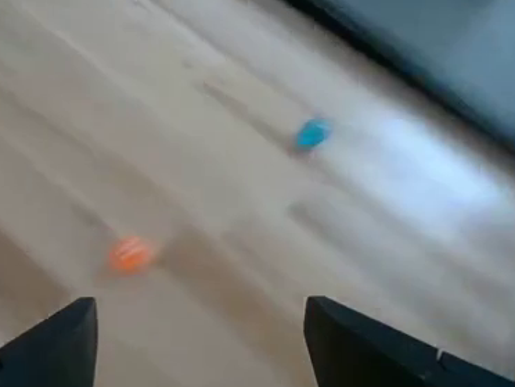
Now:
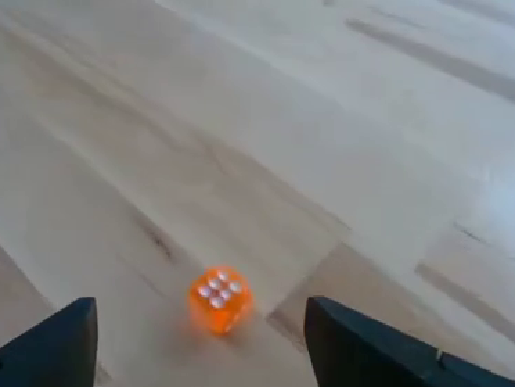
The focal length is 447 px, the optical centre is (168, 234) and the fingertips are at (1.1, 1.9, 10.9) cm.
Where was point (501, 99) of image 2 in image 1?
[271, 143]
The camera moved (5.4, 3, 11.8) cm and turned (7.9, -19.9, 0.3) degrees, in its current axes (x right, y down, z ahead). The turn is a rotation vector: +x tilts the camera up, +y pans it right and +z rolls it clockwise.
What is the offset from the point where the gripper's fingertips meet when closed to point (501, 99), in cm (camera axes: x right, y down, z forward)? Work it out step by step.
Same point in image 1: (271, 143)
Lens distortion: small
With the camera's turn undone = (271, 143) rotated by (-7.9, 19.9, -0.3) degrees = (452, 196)
Disparity in y = 196 - 99 = 97 px
Pixels from centre = 196 - 234 = -38 px
Depth = (focal length × move down - pixels from centre × move ahead) / disparity = (447 × 3 - (-38) × 11.8) / 97 = (1341 - (-448.4)) / 97 = 1789.4 / 97 = 18.4 cm
Right of the camera ≈ 13.9 cm
Down from the camera ≈ -5.7 cm
From the fingertips = (right, down, depth) - fingertips = (13.9, -5.7, 18.4) - (1.1, 1.9, 10.9) = (12.8, -7.6, 7.5) cm
Would closing now pinch that exact spot? no
